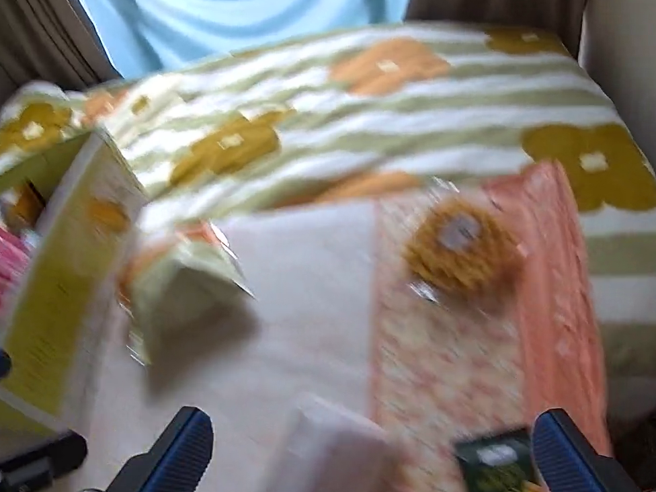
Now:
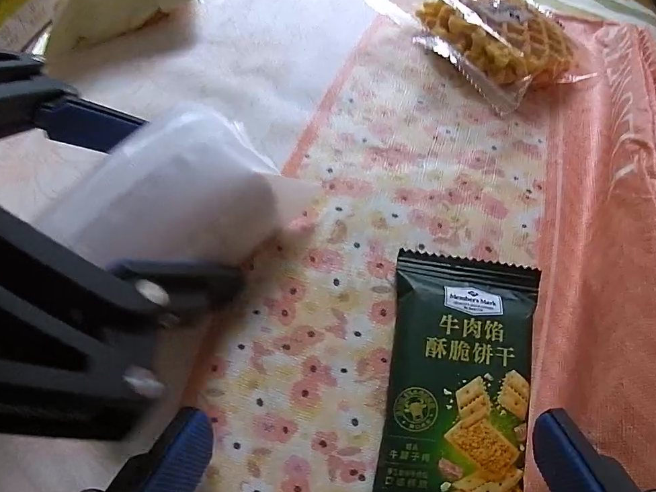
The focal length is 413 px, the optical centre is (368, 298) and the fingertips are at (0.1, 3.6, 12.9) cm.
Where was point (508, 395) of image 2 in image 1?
out of view
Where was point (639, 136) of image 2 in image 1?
[563, 318]
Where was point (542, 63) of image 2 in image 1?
[495, 266]
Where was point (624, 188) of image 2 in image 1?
[561, 361]
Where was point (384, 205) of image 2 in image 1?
[435, 417]
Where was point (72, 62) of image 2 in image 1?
[171, 356]
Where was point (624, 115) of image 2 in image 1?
[554, 290]
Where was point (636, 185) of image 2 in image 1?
[566, 361]
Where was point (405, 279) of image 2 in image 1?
[459, 456]
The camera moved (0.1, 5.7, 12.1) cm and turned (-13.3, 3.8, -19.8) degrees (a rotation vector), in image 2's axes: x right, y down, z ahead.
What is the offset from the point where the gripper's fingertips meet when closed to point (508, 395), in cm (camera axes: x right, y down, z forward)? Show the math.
Same point in image 1: out of view, so can't triangulate
Estimated depth ≈ 12.4 cm
Right of the camera ≈ 4.5 cm
Down from the camera ≈ 3.1 cm
Offset = (right, down, depth) - fingertips = (4.5, 3.1, 12.4) - (0.1, 3.6, 12.9) = (4.4, -0.5, -0.5) cm
Would the fingertips close on that exact spot? maybe
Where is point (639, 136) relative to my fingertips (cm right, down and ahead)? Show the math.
Same point in image 1: (563, 318)
Lens distortion: too large to triangulate
Estimated depth ≈ 13.9 cm
Right of the camera ≈ 11.6 cm
Down from the camera ≈ -7.0 cm
Offset = (right, down, depth) - fingertips = (11.6, -7.0, 13.9) - (0.1, 3.6, 12.9) = (11.5, -10.6, 1.0) cm
Would the fingertips close on that exact spot? no
